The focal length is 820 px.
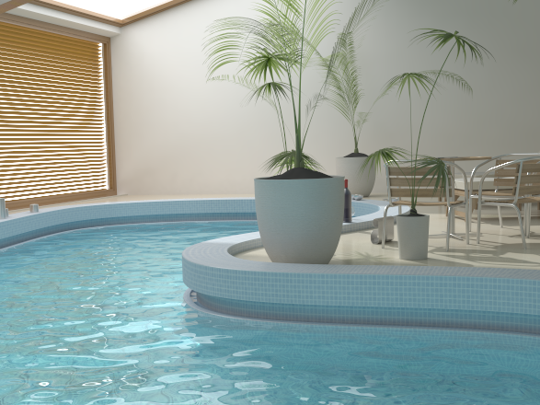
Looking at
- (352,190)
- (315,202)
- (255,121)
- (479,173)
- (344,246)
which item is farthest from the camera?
(255,121)

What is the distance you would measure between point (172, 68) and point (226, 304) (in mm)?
10154

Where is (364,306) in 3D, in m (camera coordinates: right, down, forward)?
(0.58, 0.64, 5.07)

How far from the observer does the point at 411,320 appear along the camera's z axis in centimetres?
511

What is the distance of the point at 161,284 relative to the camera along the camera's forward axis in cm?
681

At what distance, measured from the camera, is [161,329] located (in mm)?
5126

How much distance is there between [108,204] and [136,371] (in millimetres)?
8113

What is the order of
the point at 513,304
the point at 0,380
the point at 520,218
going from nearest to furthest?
the point at 0,380 < the point at 513,304 < the point at 520,218

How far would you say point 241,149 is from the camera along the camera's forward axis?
14.8m

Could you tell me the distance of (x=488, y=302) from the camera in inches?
191

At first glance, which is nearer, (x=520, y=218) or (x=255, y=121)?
(x=520, y=218)

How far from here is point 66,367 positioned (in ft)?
14.0

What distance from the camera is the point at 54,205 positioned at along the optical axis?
13103mm

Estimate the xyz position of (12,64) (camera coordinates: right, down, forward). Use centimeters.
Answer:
(-411, -219, 1287)

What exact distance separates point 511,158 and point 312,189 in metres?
8.64

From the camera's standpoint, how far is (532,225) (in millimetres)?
8371

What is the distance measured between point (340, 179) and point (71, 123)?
383 inches

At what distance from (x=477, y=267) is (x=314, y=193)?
3.94ft

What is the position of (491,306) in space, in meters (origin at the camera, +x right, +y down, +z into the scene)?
(1.30, 0.61, 4.85)

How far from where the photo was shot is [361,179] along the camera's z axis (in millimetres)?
13033

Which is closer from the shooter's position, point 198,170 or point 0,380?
point 0,380

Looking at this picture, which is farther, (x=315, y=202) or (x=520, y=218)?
(x=520, y=218)

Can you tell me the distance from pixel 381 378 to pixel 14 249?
6.56 meters
